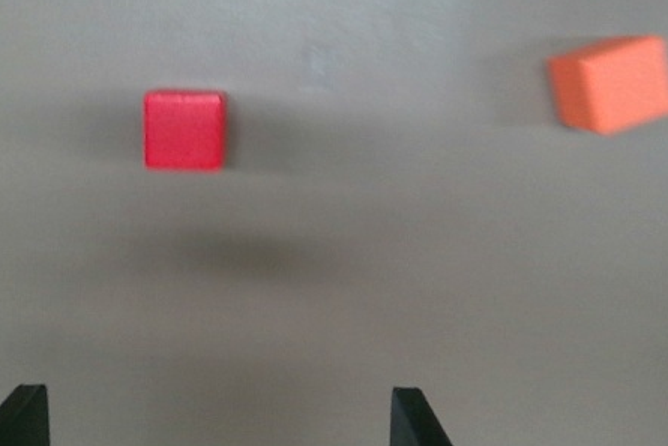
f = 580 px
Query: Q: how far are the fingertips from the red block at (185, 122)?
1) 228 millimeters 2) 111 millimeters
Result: 1
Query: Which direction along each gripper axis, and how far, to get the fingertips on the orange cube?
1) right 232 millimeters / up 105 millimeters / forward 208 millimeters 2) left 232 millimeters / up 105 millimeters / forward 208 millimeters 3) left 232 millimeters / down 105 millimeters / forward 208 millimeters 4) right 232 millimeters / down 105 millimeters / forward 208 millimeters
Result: 1
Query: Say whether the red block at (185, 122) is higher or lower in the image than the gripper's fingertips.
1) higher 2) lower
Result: 1
